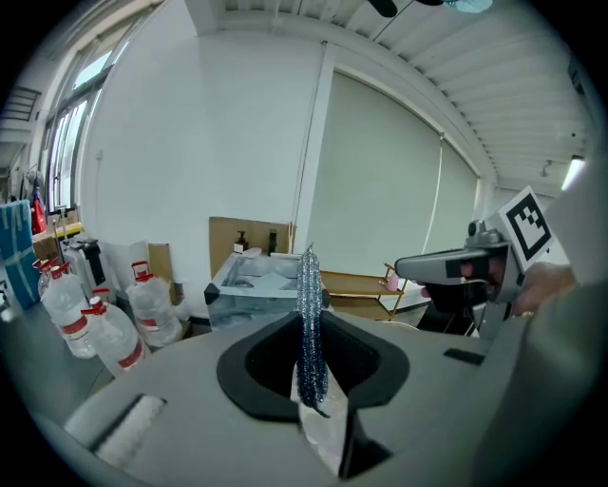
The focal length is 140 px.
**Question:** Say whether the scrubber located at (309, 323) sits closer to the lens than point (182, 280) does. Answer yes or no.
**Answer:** yes

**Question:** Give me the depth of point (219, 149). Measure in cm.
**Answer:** 77.3

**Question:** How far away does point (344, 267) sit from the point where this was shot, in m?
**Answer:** 1.436

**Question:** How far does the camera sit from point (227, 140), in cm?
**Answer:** 76.9

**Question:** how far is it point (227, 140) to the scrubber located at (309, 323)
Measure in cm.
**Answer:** 112.8

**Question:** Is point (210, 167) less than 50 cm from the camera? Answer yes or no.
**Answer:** no

